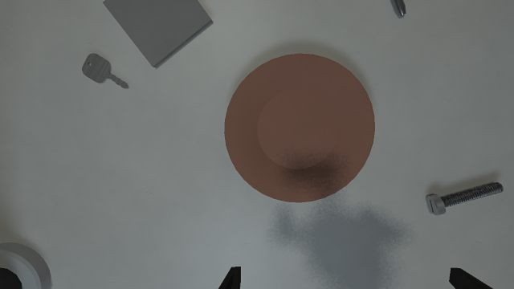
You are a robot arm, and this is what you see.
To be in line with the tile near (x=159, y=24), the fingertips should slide 13.9 cm to the left.
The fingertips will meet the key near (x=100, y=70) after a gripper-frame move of 20.8 cm to the left, 9.0 cm up and 22.4 cm forward.
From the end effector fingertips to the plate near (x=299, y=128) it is 22.5 cm.
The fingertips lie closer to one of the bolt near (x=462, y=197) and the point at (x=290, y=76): the point at (x=290, y=76).
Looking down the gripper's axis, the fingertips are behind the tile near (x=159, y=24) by 21.8 cm.
